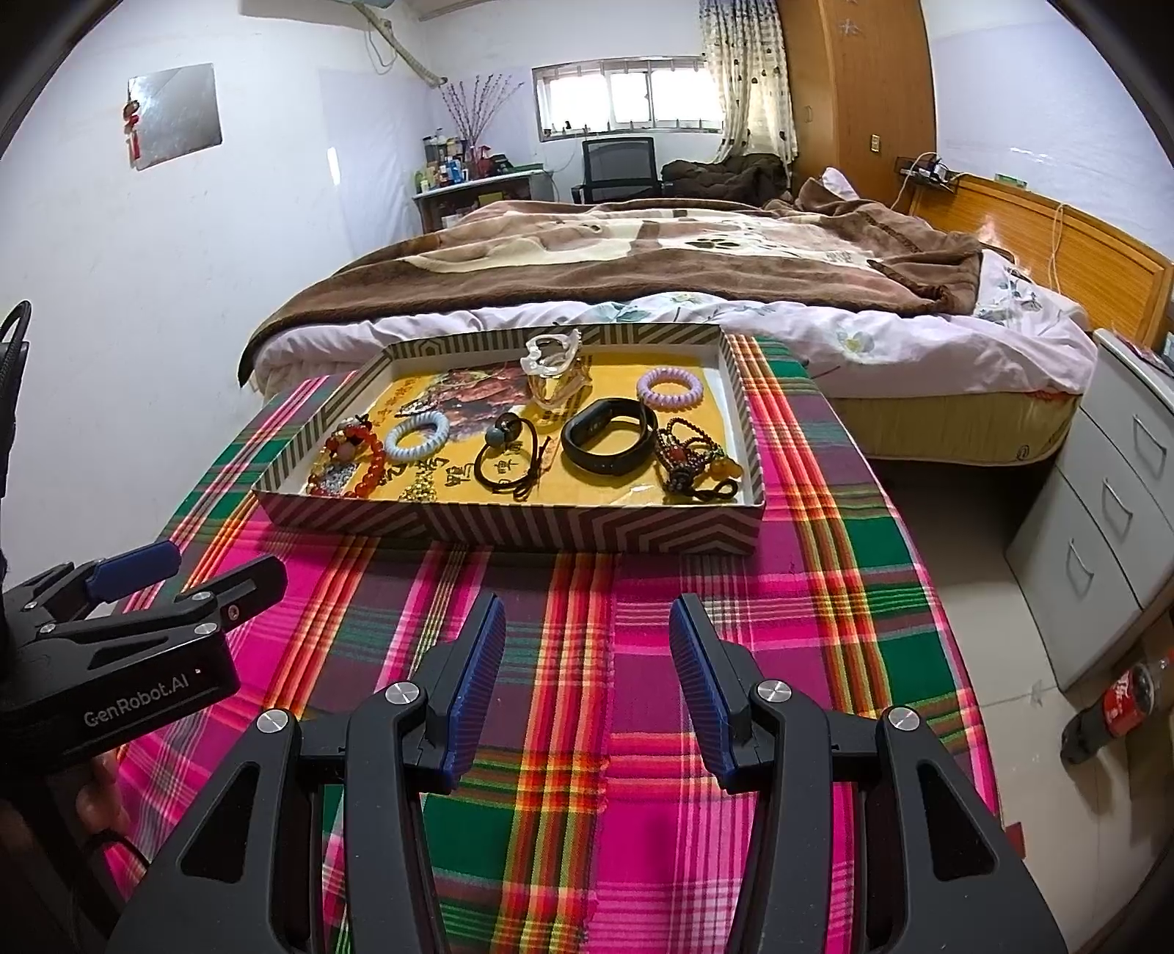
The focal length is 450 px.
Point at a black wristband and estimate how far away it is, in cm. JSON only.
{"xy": [588, 422], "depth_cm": 28.9}
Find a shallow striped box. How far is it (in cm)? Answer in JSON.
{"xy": [666, 528], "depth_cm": 21.0}
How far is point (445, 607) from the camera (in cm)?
21.4
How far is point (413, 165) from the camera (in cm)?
201.5
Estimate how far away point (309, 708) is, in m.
0.171
